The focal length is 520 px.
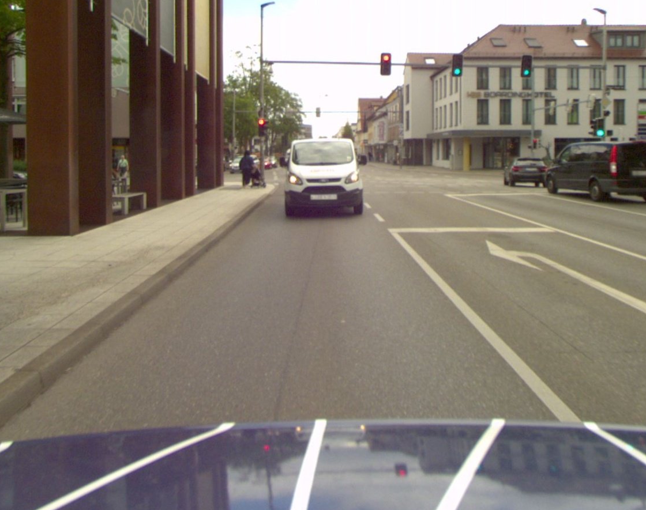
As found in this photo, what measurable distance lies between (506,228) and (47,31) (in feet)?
32.4

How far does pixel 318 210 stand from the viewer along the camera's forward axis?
44.5ft

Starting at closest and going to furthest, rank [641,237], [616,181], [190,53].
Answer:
1. [641,237]
2. [616,181]
3. [190,53]

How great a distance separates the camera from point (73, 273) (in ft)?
23.9

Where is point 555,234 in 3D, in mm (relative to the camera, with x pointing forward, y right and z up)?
(10871, 4757, 448)

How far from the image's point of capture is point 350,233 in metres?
11.3

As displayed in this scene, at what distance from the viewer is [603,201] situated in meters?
15.9

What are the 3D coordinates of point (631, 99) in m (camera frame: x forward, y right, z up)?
(46.81, 28.50, 14.31)

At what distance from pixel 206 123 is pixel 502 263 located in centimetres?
1691

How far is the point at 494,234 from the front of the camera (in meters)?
10.8

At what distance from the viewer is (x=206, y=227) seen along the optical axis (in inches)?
451

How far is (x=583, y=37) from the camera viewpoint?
48.4 metres

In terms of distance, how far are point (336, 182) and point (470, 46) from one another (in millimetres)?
52088

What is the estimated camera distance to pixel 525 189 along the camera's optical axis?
79.8 feet

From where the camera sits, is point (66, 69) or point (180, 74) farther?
point (180, 74)

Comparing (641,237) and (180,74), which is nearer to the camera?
(641,237)

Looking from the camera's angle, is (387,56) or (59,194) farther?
(387,56)

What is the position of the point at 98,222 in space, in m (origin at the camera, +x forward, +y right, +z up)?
(10.76, -4.58, 0.70)

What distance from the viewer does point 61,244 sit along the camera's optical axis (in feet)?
30.2

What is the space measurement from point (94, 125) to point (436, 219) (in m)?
8.10

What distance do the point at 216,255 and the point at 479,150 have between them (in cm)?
4651

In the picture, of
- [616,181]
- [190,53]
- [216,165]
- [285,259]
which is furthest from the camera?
[216,165]

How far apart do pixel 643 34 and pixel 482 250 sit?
50.7m
